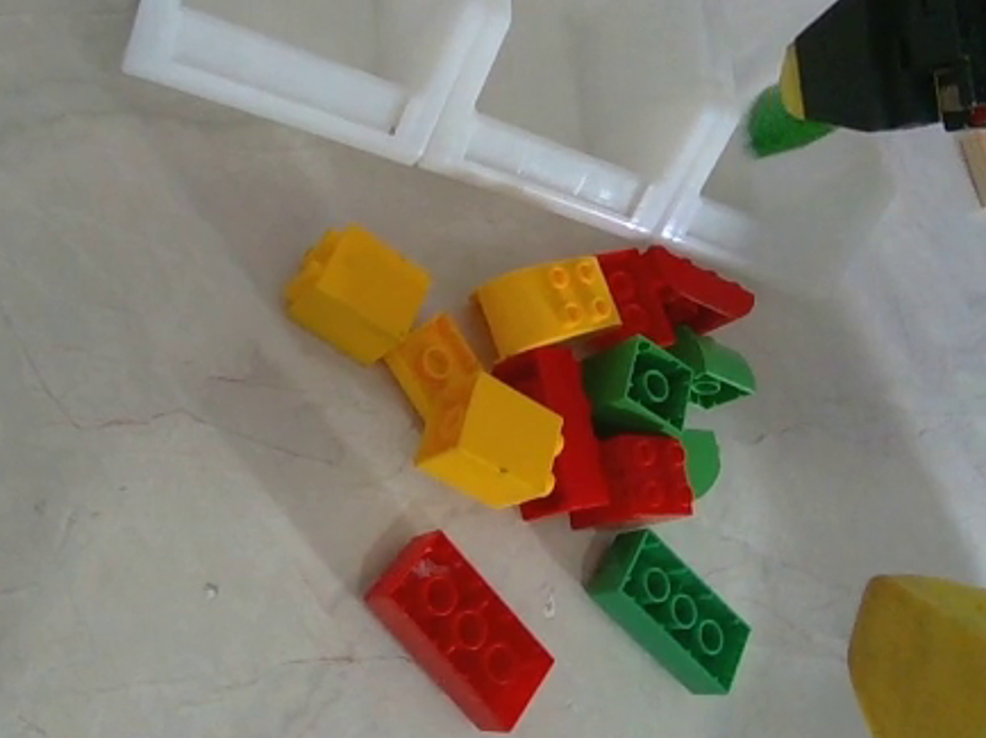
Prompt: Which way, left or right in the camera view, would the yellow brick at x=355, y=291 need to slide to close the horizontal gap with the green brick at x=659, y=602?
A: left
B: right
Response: B

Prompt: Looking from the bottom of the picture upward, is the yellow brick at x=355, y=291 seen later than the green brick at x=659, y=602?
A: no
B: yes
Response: B

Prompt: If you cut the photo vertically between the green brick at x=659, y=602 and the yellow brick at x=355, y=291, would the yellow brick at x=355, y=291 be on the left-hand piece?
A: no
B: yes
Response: B

